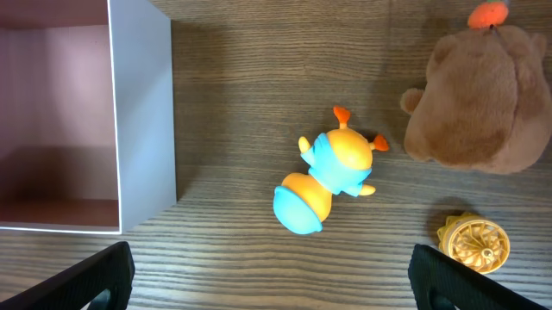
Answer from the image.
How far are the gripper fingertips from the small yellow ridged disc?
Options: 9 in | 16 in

9 in

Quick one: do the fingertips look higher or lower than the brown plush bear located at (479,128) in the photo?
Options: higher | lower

lower

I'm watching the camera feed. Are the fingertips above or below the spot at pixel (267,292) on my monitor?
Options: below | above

above

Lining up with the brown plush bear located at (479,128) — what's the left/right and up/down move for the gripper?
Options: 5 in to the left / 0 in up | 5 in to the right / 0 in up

5 in to the right / 0 in up

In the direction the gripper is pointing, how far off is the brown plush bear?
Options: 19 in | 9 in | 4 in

4 in

